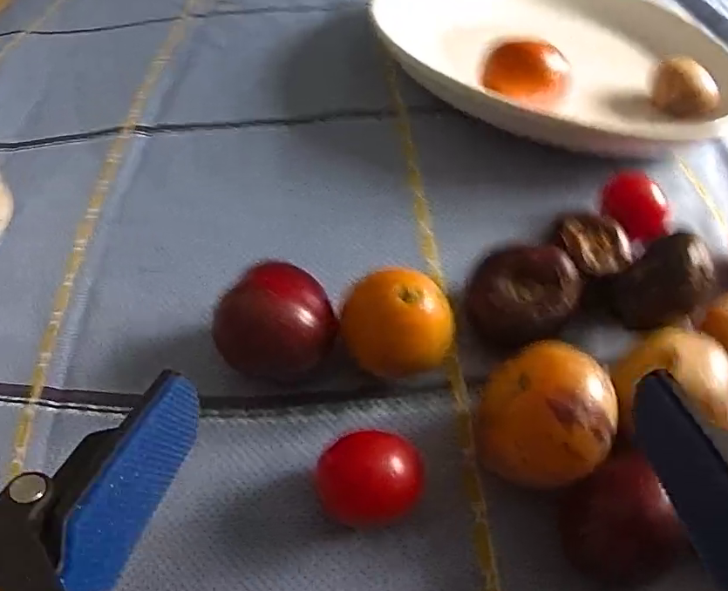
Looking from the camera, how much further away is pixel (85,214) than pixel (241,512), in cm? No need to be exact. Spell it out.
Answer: eight centimetres
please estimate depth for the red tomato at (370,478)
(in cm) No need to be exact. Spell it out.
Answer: fourteen centimetres
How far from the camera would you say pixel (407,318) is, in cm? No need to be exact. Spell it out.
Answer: sixteen centimetres
